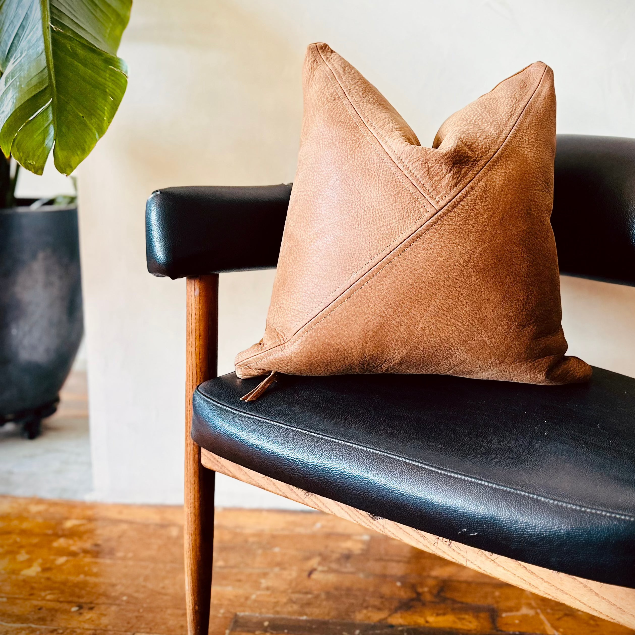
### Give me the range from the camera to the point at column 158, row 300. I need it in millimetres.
1683 millimetres

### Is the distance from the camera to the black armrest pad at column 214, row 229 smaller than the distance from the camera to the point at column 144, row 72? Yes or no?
Yes

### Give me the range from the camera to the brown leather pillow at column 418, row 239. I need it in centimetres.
112.0 centimetres

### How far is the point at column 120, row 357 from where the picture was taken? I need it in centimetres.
171.1 centimetres

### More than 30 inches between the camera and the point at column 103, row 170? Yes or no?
Yes

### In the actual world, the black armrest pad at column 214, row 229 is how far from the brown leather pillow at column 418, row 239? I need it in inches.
10.7 inches

